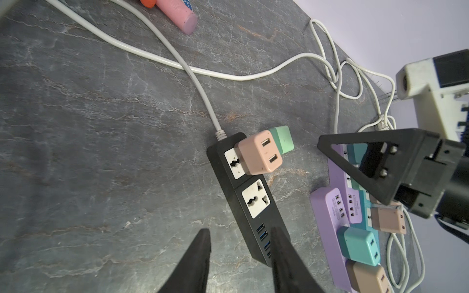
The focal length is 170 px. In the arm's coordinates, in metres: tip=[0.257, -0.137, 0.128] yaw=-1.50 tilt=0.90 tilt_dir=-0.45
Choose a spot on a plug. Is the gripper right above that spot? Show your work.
Plug: pixel (259, 154)
Going straight down, the gripper lands at: (181, 217)
Gap right in the picture ≈ 0.053 m
Gap up in the picture ≈ 0.060 m
Picture right, in the arm's axes = (cos(yaw), sin(yaw)) = (cos(-1.50), sin(-1.50)) = (0.071, -0.997)
Picture up, in the arm's axes = (-sin(yaw), cos(yaw)) = (0.997, 0.071)
Move = gap right × picture right + gap up × picture up = 0.053 × (0.071, -0.997) + 0.060 × (0.997, 0.071) = (0.064, -0.049) m
New position = tip + move = (0.257, -0.137) + (0.064, -0.049) = (0.321, -0.186) m
Length of the move = √(0.064² + (-0.049)²) = 0.081 m
Lined up (within 0.02 m)? 0.081 ≥ 0.02, so no
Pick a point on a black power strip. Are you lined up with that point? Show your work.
Black power strip: pixel (245, 188)
Going straight down, the gripper lands at: (181, 217)
Gap right in the picture ≈ 0.065 m
Gap up in the picture ≈ 0.029 m
Picture right, in the arm's axes = (cos(yaw), sin(yaw)) = (cos(-1.50), sin(-1.50)) = (0.071, -0.997)
Picture up, in the arm's axes = (-sin(yaw), cos(yaw)) = (0.997, 0.071)
Move = gap right × picture right + gap up × picture up = 0.065 × (0.071, -0.997) + 0.029 × (0.997, 0.071) = (0.034, -0.063) m
New position = tip + move = (0.257, -0.137) + (0.034, -0.063) = (0.291, -0.200) m
Length of the move = √(0.034² + (-0.063)²) = 0.072 m
Lined up (within 0.02 m)? 0.072 ≥ 0.02, so no
